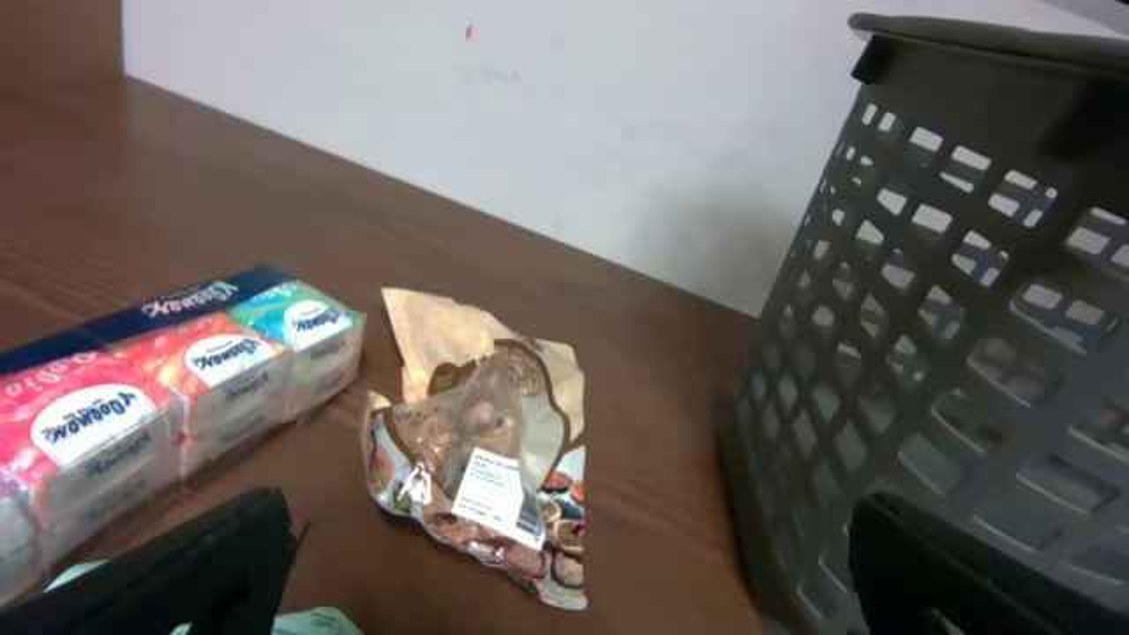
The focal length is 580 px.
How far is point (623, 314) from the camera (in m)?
0.537
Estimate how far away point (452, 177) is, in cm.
61.2
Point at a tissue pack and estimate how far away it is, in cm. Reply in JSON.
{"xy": [159, 397], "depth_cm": 22.4}
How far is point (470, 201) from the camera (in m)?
0.623
